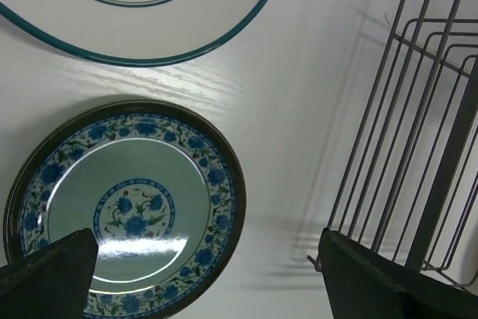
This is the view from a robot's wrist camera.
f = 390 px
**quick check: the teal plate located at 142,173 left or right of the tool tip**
My answer: left.

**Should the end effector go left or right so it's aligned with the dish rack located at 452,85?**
The answer is right.

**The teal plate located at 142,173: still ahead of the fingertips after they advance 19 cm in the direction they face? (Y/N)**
N

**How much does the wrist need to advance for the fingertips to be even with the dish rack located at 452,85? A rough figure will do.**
23 cm.

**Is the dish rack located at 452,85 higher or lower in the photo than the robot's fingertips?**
The dish rack located at 452,85 is higher in the photo.

